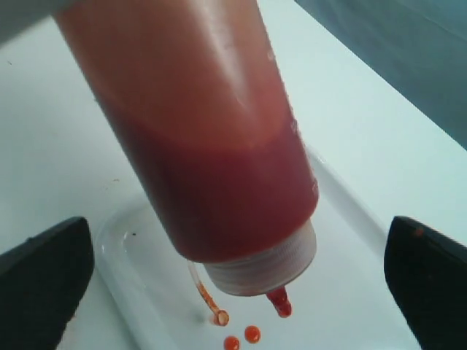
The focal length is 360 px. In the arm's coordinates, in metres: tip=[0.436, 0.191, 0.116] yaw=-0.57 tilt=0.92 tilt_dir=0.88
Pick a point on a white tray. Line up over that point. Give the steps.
White tray: at (346, 310)
Going straight down, the gripper lands at: (238, 262)
Gap right in the image ~ 0.110 m
Gap up in the image ~ 0.014 m (as if seen from straight overhead; perspective puts the point's pixel below the landing spot)
Image right, in the arm's axes = (cos(yaw), sin(yaw)) = (cos(-0.57), sin(-0.57)) = (0.842, -0.540)
Image up, in the arm's axes = (-sin(yaw), cos(yaw)) = (0.540, 0.842)
Move = gap right * image right + gap up * image up = 0.110 * (0.842, -0.540) + 0.014 * (0.540, 0.842) = (0.100, -0.048) m
Goal = tip + move = (0.436, 0.191) + (0.100, -0.048) = (0.536, 0.143) m
Length of the move = sqrt(0.100**2 + (-0.048)**2) = 0.111 m
Lined up to begin with (within 0.02 m)? 0.111 >= 0.02, so no
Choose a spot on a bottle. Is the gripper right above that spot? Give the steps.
Bottle: at (182, 76)
Going straight down, the gripper lands at: (238, 262)
Gap right in the image ~ -0.025 m
Gap up in the image ~ 0.033 m
Image right, in the arm's axes = (cos(yaw), sin(yaw)) = (cos(-0.57), sin(-0.57)) = (0.842, -0.540)
Image up, in the arm's axes = (-sin(yaw), cos(yaw)) = (0.540, 0.842)
Move = gap right * image right + gap up * image up = -0.025 * (0.842, -0.540) + 0.033 * (0.540, 0.842) = (-0.003, 0.041) m
Goal = tip + move = (0.436, 0.191) + (-0.003, 0.041) = (0.433, 0.232) m
Length of the move = sqrt((-0.003)**2 + 0.041**2) = 0.041 m
Lined up (within 0.02 m)? 0.041 >= 0.02, so no
